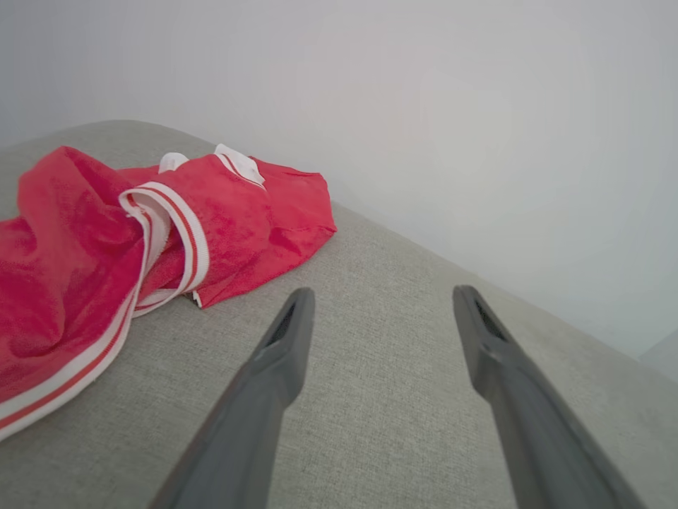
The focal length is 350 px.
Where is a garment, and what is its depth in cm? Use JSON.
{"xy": [78, 247], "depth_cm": 18.3}
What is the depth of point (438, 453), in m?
0.23
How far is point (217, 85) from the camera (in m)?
0.54
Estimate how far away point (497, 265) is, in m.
0.65
